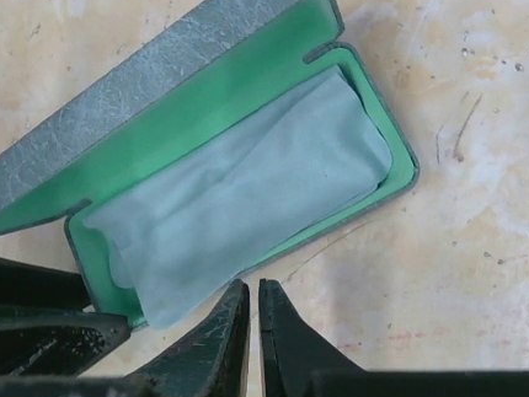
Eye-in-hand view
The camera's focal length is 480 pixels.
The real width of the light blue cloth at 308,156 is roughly 2.2 inches.
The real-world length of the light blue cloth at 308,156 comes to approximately 5.6 inches.
